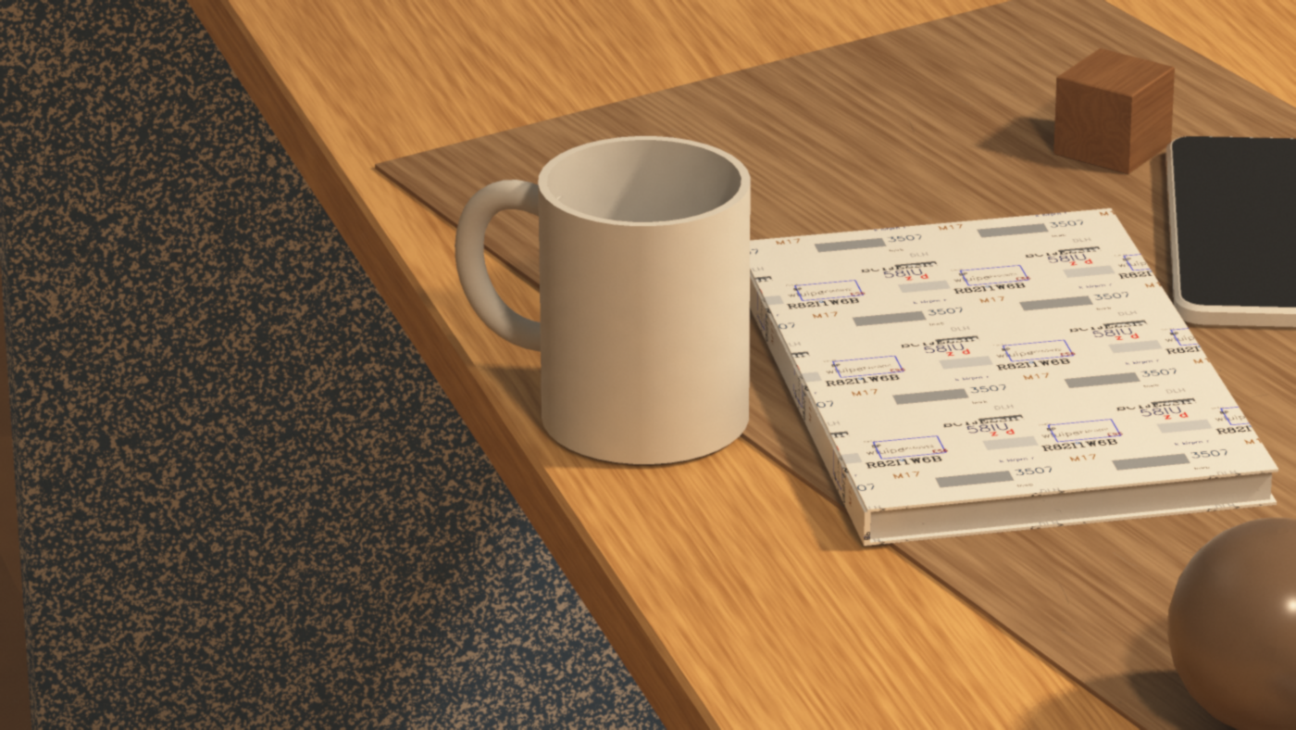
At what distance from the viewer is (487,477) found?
2784 mm

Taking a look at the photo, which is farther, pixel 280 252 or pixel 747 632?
pixel 280 252

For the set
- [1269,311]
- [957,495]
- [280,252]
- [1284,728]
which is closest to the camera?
[1284,728]

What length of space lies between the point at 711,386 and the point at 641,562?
3.17 inches

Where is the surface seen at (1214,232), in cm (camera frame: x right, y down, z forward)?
(20.5, -4.8, 189.6)

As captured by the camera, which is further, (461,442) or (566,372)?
(461,442)

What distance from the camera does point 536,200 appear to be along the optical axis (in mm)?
1766

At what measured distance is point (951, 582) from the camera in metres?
1.684

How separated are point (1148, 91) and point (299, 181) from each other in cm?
80.4

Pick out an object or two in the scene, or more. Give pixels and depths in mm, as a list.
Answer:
- block [1114, 110]: 1952 mm

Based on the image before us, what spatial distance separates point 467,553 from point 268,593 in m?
0.110

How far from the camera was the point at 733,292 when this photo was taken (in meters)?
1.746

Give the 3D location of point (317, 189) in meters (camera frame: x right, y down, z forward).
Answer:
(-0.127, -0.067, 2.008)

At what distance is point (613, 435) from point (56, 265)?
0.941 m

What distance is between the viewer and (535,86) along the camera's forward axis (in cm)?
203.9

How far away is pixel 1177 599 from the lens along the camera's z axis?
1.582 meters

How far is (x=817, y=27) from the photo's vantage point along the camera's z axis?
2089 mm

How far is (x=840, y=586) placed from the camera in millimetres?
1686
